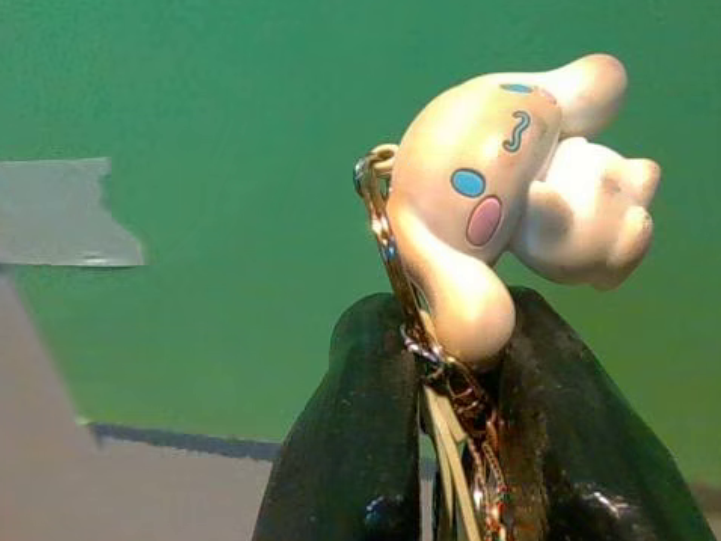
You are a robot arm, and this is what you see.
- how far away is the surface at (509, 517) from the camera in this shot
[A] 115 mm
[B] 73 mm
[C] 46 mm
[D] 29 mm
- B
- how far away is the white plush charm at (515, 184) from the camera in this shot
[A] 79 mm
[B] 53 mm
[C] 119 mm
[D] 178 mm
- A
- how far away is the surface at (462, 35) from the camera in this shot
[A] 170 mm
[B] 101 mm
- A
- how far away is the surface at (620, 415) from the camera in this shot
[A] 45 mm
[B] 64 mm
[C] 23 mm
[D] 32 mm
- B
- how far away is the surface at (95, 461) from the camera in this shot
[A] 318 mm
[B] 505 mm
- A
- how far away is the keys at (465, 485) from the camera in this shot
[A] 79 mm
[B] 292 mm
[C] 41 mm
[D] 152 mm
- A
